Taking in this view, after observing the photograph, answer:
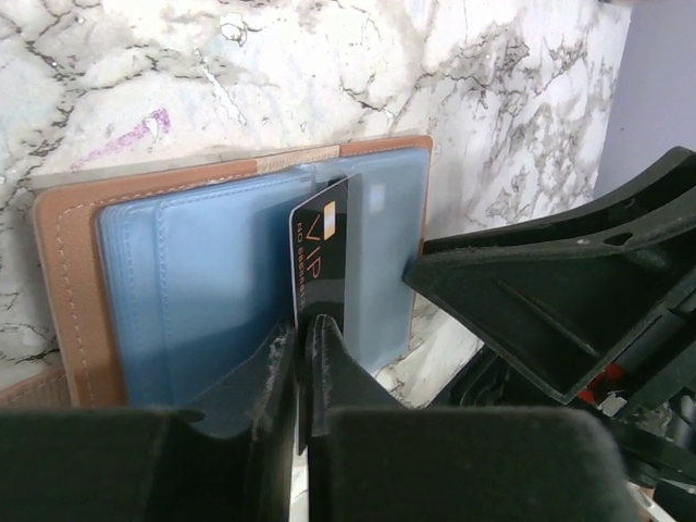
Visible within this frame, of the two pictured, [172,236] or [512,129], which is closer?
[172,236]

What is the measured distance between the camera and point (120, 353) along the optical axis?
0.357 feet

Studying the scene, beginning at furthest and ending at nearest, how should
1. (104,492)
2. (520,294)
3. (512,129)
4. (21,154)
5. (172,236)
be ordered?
(512,129) > (520,294) > (172,236) > (21,154) > (104,492)

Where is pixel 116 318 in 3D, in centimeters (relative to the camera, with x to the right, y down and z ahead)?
(-5.3, 1.3, 10.5)

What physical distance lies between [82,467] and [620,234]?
0.604 ft

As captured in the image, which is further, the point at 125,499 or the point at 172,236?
the point at 172,236

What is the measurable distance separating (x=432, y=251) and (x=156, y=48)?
0.488 ft

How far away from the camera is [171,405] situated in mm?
123

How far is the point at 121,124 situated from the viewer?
105mm

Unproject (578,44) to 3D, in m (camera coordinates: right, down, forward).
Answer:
(0.176, -0.167, 0.368)

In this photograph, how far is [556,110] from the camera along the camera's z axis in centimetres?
36.7

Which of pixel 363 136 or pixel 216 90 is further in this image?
pixel 363 136

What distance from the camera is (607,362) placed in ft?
0.58

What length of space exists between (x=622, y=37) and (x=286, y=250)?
502 millimetres

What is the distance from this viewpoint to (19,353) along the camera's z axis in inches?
3.87

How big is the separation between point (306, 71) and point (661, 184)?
0.15 m

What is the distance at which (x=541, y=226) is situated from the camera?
0.685ft

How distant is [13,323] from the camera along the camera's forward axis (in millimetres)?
96

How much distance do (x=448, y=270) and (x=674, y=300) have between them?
3.08 inches

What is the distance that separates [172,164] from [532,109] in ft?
0.90

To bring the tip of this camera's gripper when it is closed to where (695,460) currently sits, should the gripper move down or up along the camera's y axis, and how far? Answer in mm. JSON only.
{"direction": "down", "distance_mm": 109}

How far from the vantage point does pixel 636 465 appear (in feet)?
1.05

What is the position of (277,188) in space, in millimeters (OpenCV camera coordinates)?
(-20, -21, 136)

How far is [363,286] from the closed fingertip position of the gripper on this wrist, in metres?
0.04

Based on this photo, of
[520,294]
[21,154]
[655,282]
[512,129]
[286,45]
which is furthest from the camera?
[512,129]

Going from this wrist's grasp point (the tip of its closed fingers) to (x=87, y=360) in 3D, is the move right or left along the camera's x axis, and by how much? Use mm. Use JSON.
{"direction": "left", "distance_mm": 46}

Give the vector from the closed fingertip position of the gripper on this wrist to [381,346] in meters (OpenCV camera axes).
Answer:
(0.027, 0.017, 0.059)
